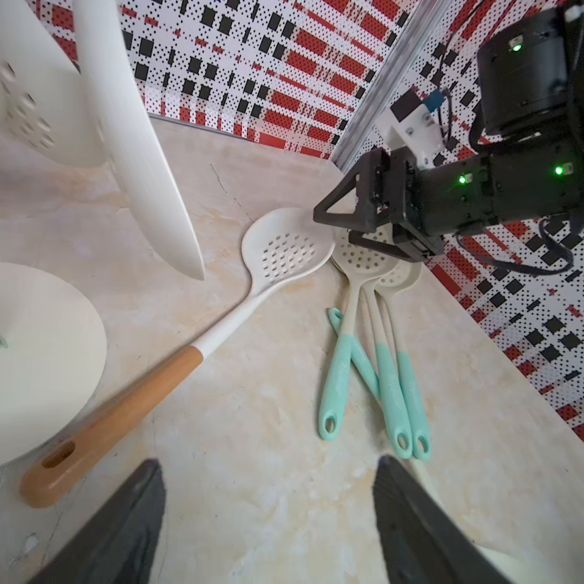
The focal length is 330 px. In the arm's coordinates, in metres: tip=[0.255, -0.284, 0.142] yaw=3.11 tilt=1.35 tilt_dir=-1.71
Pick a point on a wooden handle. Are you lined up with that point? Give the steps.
Wooden handle: at (53, 475)
Where the gripper would land if it went straight down: (158, 572)
Gap right in the picture ≈ -0.066 m
Gap up in the picture ≈ 0.029 m
Picture right, in the arm's axes = (cos(yaw), sin(yaw)) = (cos(3.11), sin(3.11)) = (-1.000, 0.032)
Picture up, in the arm's axes = (-sin(yaw), cos(yaw)) = (-0.032, -1.000)
Move = gap right × picture right + gap up × picture up = -0.066 × (-1.000, 0.032) + 0.029 × (-0.032, -1.000) = (0.065, -0.031) m
Goal = tip + move = (0.255, -0.284) + (0.065, -0.031) = (0.320, -0.315) m
Distance to move = √(0.065² + (-0.031)²) = 0.072 m
Lined up (within 0.02 m)? 0.072 ≥ 0.02, so no
